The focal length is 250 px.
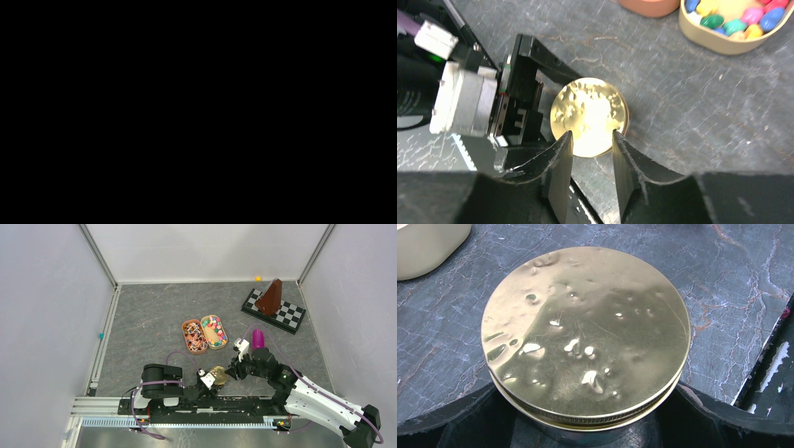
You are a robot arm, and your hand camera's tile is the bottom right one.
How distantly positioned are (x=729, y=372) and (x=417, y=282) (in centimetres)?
24.0

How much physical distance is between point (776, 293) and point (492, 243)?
0.238 m

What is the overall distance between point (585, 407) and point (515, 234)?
0.199 meters

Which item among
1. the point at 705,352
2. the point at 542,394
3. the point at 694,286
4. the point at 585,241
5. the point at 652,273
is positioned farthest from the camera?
the point at 585,241

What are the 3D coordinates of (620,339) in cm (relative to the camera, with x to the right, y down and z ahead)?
(0.9, 0.1, 8.8)

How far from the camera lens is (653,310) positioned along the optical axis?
0.316ft

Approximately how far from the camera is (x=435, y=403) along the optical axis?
0.466ft

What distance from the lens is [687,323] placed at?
0.308 ft

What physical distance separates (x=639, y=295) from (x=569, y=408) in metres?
0.054

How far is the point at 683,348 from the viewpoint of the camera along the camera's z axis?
0.088 metres

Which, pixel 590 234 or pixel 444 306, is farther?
pixel 590 234

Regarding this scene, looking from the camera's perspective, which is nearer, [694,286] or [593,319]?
[593,319]

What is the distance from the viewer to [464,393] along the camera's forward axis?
14.5 cm

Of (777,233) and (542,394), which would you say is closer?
(542,394)

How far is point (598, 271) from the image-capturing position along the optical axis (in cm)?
10.7

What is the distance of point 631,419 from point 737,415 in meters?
0.033

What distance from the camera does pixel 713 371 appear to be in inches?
6.17

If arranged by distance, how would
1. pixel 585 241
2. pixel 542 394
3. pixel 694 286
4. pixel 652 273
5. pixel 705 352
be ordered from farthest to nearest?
pixel 585 241, pixel 694 286, pixel 705 352, pixel 652 273, pixel 542 394

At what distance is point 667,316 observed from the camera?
9.5 centimetres

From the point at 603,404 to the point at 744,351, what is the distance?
5.19 inches

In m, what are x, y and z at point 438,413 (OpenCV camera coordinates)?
(-0.052, 0.025, 0.078)

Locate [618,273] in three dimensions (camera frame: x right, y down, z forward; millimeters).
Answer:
(10, -27, 107)

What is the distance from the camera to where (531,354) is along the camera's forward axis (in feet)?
0.277
